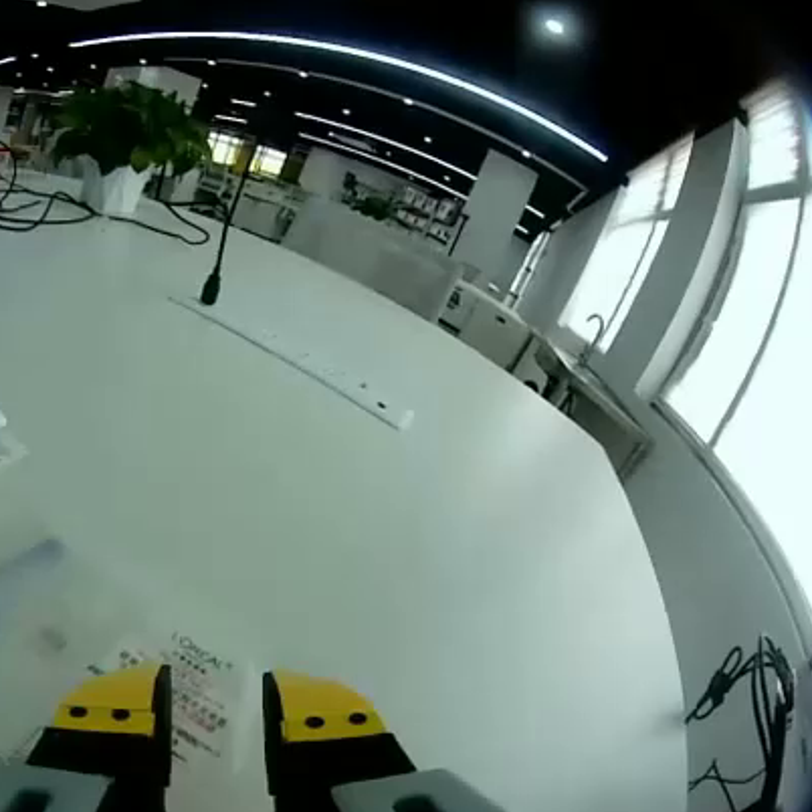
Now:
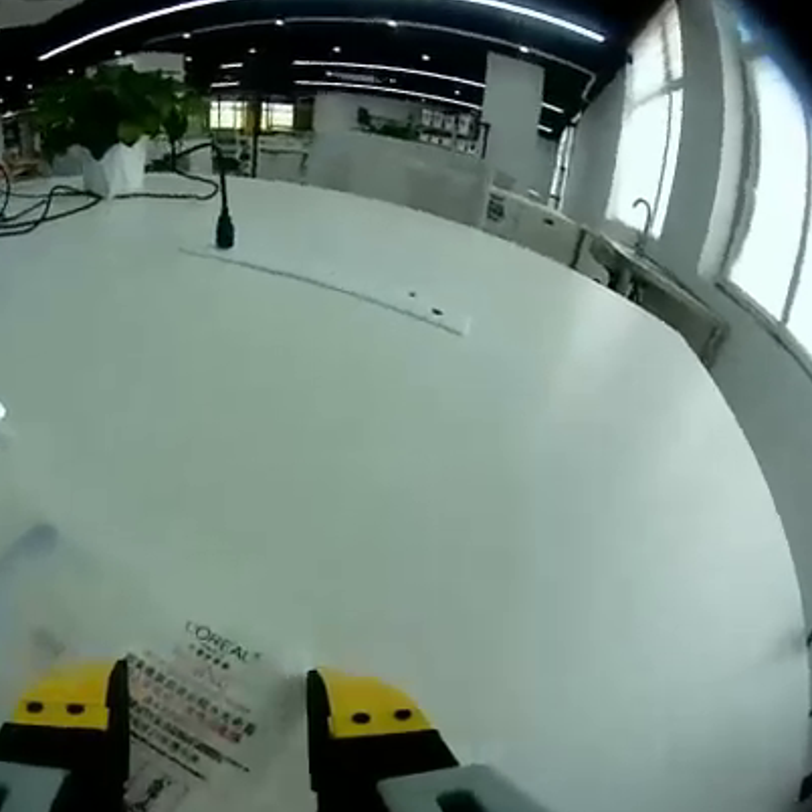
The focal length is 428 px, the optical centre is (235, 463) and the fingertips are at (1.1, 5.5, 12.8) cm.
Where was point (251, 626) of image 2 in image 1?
[226, 643]
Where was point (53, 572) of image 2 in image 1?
[59, 581]
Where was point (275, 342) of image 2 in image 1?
[244, 410]
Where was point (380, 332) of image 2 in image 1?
[332, 414]
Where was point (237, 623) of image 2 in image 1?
[214, 638]
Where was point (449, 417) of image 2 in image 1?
[380, 501]
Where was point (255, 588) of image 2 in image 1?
[227, 614]
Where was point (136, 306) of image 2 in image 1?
[125, 344]
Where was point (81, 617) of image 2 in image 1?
[83, 620]
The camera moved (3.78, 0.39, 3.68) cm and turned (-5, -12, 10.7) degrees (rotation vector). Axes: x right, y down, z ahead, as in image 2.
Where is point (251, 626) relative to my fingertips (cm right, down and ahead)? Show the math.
Same point in image 1: (226, 643)
Lens distortion: small
With the camera's turn undone = (226, 643) rotated by (5, 12, -10.7) degrees = (345, 595)
Shift in x = 345 − 251 = 94 px
Pixels from centre = 345 − 235 = 110 px
Depth = (focal length × move right − pixels from centre × move ahead) / shift = (428 × 3.78 − 110 × 3.68) / 94 = (1617.84 − 404.8) / 94 = 1213.04 / 94 = 12.9 cm
Right of the camera ≈ 0.5 cm
Down from the camera ≈ 5.2 cm
Offset = (right, down, depth) − fingertips = (0.5, 5.2, 12.9) − (1.1, 5.5, 12.8) = (-0.6, -0.3, 0.1) cm
Between the fingers? yes
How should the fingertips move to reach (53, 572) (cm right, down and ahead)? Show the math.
Same point in image 1: (59, 581)
Lens distortion: large, but it has little effect on this depth
With the camera's turn undone = (59, 581) rotated by (5, 12, -10.7) degrees = (178, 557)
Shift in x = 178 − 53 = 125 px
Pixels from centre = 178 − 235 = -57 px
Depth = (focal length × move right − pixels from centre × move ahead) / shift = (428 × 3.78 − (-57) × 3.68) / 125 = (1617.84 − (-209.76)) / 125 = 1827.6 / 125 = 14.6 cm
Right of the camera ≈ -6.8 cm
Down from the camera ≈ 4.1 cm
Offset = (right, down, depth) − fingertips = (-6.8, 4.1, 14.6) − (1.1, 5.5, 12.8) = (-7.9, -1.4, 1.8) cm
Between the fingers? no
